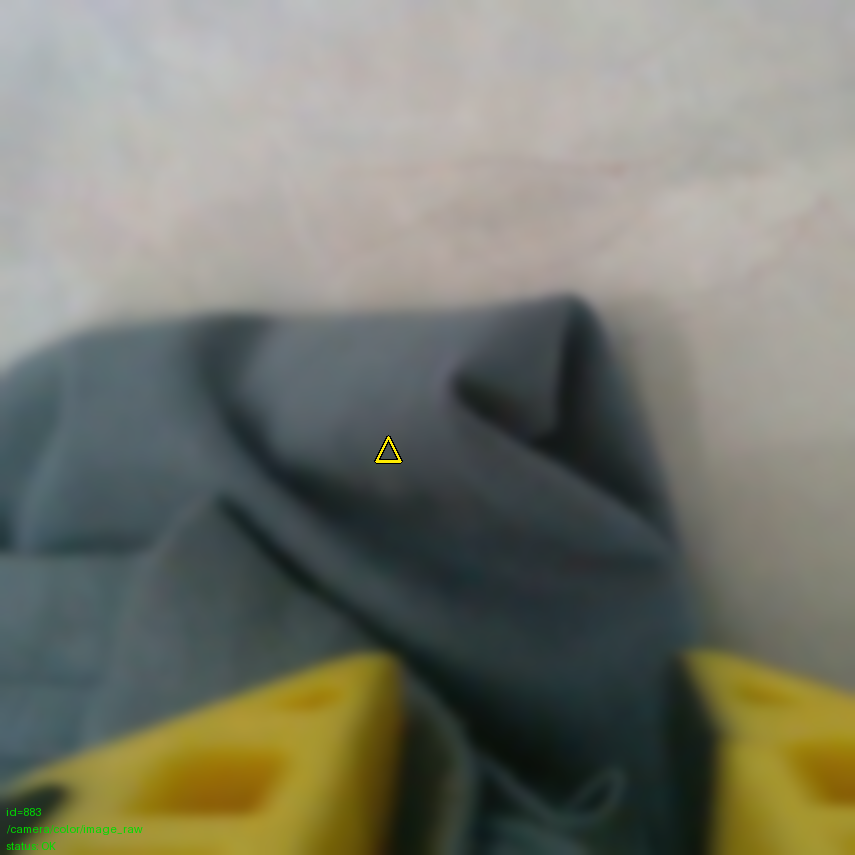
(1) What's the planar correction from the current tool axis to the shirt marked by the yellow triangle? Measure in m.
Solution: left: 0.019, then up: 0.018
